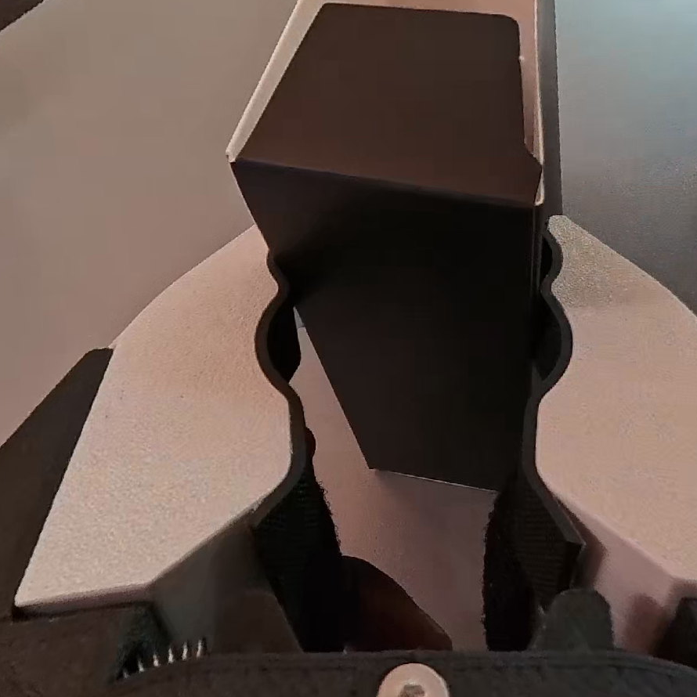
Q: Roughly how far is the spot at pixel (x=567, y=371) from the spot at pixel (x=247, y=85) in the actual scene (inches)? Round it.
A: I'd say 11 in.
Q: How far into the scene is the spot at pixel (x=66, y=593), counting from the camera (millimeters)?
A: The spot at pixel (x=66, y=593) sits about 68 mm away.
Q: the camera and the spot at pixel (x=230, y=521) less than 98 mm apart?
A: yes
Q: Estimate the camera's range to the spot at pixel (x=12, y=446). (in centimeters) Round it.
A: Somewhere near 8 cm.
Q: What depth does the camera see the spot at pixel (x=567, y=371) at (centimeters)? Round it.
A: 8 cm.
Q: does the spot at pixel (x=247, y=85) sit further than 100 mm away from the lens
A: yes
